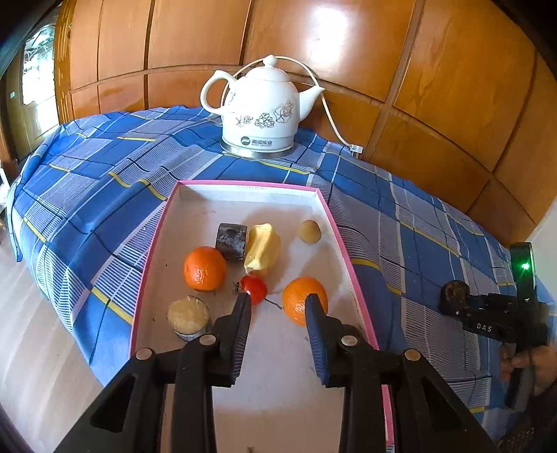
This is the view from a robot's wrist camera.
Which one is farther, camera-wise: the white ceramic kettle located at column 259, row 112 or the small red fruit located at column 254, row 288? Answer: the white ceramic kettle
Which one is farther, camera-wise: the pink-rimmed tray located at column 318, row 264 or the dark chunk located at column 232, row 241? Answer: the pink-rimmed tray
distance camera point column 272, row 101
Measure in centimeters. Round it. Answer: ~30 cm
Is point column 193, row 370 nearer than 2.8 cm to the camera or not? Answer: no
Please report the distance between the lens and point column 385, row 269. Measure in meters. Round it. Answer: ~0.25 m
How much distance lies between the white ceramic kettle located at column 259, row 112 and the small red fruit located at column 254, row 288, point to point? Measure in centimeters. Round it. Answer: ~29 cm
